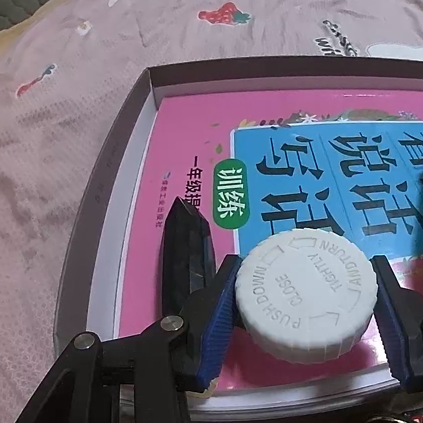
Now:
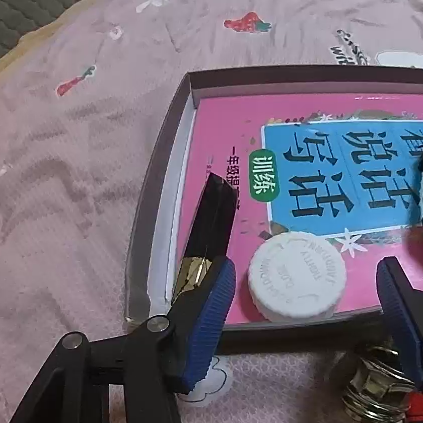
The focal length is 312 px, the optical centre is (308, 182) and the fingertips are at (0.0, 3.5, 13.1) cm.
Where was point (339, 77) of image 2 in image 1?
[325, 70]
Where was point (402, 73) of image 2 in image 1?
[397, 66]
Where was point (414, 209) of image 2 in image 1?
[419, 235]
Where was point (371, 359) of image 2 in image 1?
out of view
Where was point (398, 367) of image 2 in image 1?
out of view
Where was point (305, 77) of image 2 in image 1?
[286, 70]
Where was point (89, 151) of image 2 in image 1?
[39, 164]
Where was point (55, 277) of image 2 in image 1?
out of view
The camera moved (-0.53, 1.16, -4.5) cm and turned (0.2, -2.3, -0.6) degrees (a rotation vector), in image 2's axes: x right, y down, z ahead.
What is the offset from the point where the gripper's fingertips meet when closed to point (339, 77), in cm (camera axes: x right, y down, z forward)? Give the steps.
In image 1: (325, 70)
Lens distortion: small
Without the rotation = (325, 70) rotated by (-0.2, 2.3, 0.6) degrees = (339, 71)
Shift in y = 71 − 77 = -6 px, too small to triangulate
Depth by eye ≈ 29.2 cm
Right of the camera ≈ 3.0 cm
Down from the camera ≈ -10.3 cm
Offset = (right, down, depth) − fingertips = (3.0, -10.3, 29.2) − (0.0, 3.5, 13.1) = (3.0, -13.8, 16.1) cm
Between the fingers? no
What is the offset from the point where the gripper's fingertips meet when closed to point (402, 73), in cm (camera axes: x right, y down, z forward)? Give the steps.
In image 1: (397, 66)
Lens distortion: significant, but it mostly cancels in the depth
Without the rotation = (397, 66) rotated by (-0.2, 2.3, 0.6) degrees = (412, 67)
Shift in x = 412 − 402 = 10 px
Pixels from centre = 412 − 308 = 104 px
Depth = (focal length × move right − pixels from centre × move ahead) / shift = (312 × (-0.53) − 104 × (-4.5)) / 10 = (-165.36 − (-468)) / 10 = 302.64 / 10 = 30.3 cm
Right of the camera ≈ 9.8 cm
Down from the camera ≈ -11.4 cm
Offset = (right, down, depth) − fingertips = (9.8, -11.4, 30.3) − (0.0, 3.5, 13.1) = (9.8, -14.9, 17.2) cm
Between the fingers? no
